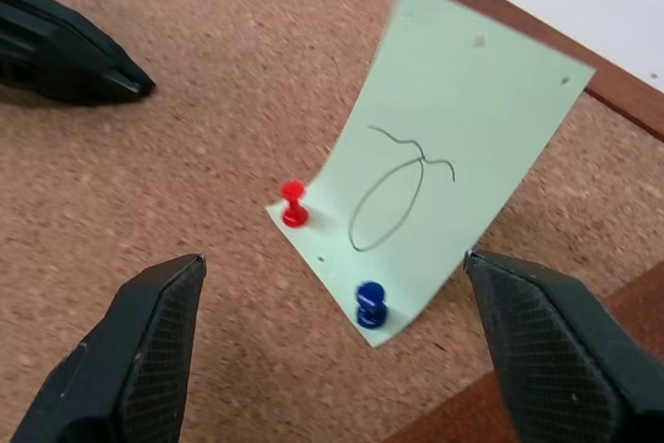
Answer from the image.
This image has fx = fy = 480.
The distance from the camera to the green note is 11.8 cm.
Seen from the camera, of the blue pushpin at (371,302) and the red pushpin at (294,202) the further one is the red pushpin.
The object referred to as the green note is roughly 7.4 cm long.
